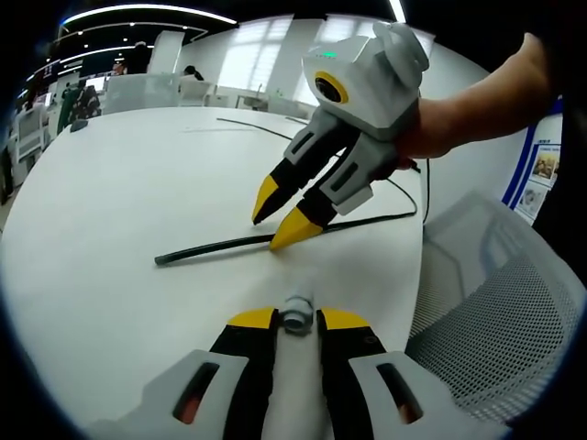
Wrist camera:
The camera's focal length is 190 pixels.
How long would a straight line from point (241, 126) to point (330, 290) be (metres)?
Just about 0.642 metres.
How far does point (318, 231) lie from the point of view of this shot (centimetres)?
Looks like 15.9 centimetres.
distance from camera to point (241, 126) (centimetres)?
Somewhere near 61.0 centimetres.
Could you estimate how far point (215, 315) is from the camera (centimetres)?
I'd say 11.0 centimetres.
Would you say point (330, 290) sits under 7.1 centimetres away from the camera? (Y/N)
N
